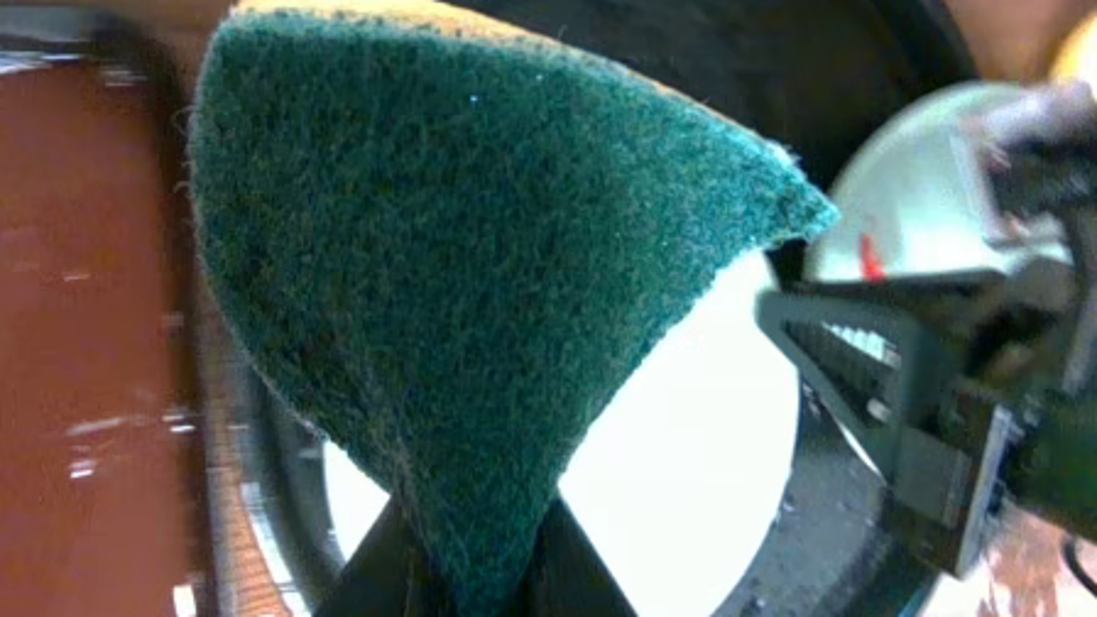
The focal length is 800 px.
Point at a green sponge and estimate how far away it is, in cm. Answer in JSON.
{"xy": [478, 206], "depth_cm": 7.7}
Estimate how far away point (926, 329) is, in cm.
23.3
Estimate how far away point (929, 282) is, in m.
0.258
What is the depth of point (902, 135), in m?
0.339
